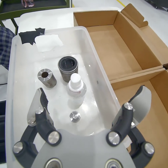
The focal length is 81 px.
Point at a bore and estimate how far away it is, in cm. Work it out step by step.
Position in the image: (47, 78)
Endpoints: (40, 70), (55, 85)
Apparent size = sqrt((55 - 40)**2 + (85 - 70)**2) = 21 px
True size ~ 5.9 cm
Distance from the camera = focal length * true size / apparent size = 81 * 5.9 / 21 = 22.8 cm
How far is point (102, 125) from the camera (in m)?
0.219
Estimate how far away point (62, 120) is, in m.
0.218
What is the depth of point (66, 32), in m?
0.226
